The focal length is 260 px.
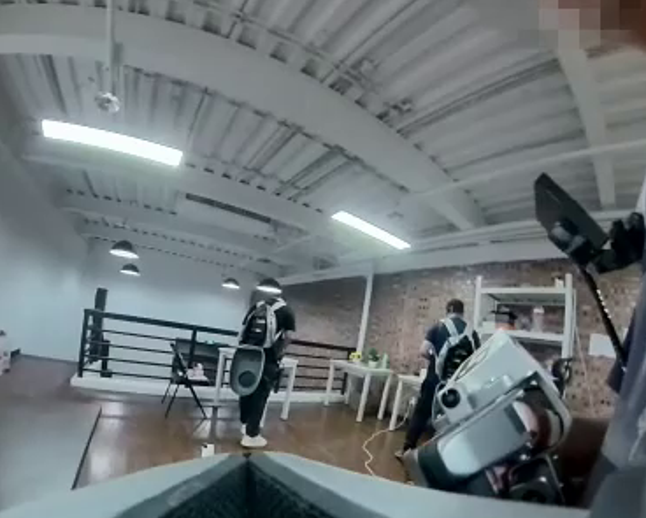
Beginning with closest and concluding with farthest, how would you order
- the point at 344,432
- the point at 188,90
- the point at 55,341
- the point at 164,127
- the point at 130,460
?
the point at 130,460 < the point at 188,90 < the point at 164,127 < the point at 344,432 < the point at 55,341

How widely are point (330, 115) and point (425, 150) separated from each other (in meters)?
1.07

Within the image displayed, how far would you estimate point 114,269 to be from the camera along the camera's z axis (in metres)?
4.10

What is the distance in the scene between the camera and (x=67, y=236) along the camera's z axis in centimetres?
373.3

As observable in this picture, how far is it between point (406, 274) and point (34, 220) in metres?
5.71

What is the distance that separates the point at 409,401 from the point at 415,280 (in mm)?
1802

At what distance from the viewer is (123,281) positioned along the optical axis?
13.512 ft

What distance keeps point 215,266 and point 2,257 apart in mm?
3627

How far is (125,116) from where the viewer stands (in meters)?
2.13

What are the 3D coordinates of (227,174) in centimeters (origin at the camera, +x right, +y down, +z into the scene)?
(-116.9, -112.5, 331.8)

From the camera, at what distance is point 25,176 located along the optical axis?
6.896 feet

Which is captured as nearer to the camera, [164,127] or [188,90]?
[188,90]

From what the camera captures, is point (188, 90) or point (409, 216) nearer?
point (188, 90)

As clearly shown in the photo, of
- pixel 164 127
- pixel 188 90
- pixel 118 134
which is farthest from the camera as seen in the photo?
pixel 164 127

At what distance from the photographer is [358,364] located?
3.91 meters

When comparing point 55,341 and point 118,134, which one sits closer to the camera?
point 118,134

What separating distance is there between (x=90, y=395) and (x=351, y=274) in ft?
14.71

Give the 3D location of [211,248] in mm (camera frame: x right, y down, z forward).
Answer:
(-2121, -268, 4920)

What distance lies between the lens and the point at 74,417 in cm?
45.2

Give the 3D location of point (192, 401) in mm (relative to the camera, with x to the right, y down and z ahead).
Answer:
(-1552, 1716, 2654)

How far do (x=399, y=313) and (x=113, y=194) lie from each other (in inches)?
201.36

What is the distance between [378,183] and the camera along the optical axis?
3.28 metres

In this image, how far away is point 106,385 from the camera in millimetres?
2171
